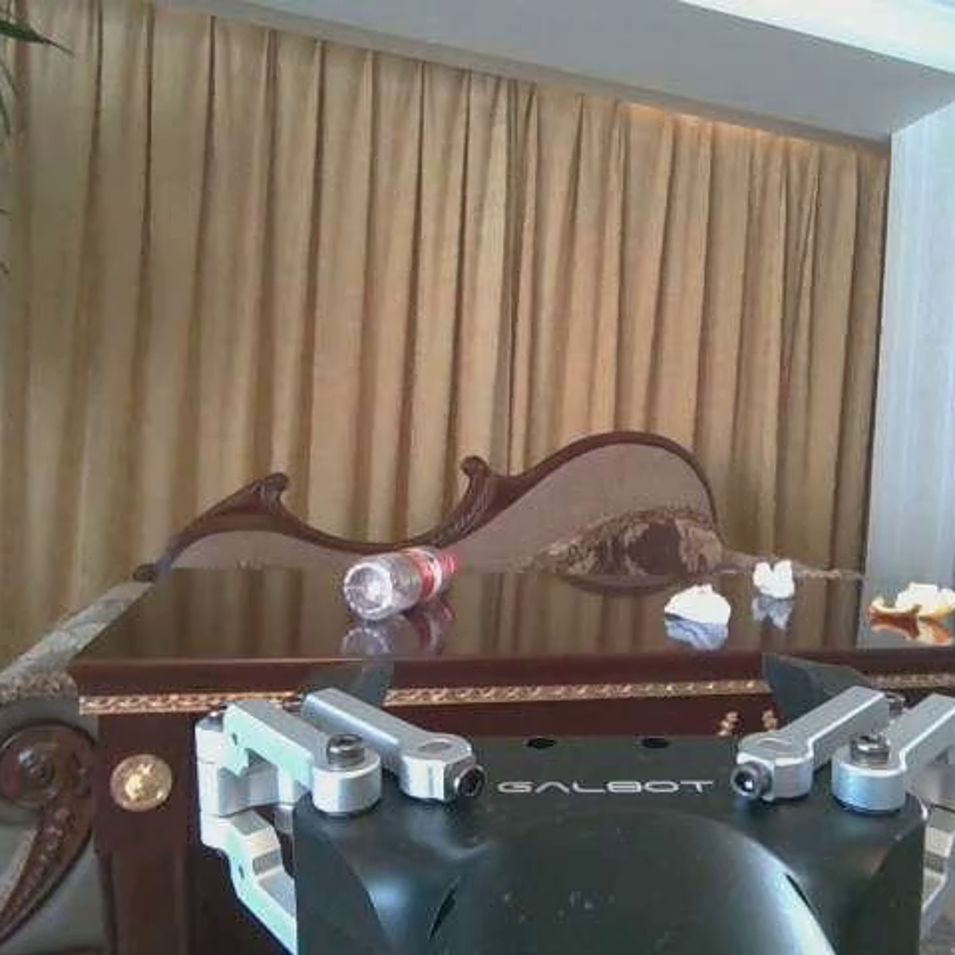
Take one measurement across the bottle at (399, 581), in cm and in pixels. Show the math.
Physical size ≈ 5.4 cm
Edges: (393, 555), (406, 607)
Size in the image = √((406 − 393)² + (607 − 555)²) = 54 px
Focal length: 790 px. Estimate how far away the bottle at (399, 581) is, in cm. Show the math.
Depth = focal length × physical size ÷ size in the image = 790 × 5.4 ÷ 54 = 79.0 cm
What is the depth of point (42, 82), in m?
2.381
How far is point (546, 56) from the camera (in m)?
2.532
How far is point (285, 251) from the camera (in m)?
2.622
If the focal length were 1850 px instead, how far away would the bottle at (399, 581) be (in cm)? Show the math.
Depth = focal length × physical size ÷ size in the image = 1850 × 5.4 ÷ 54 = 185.0 cm
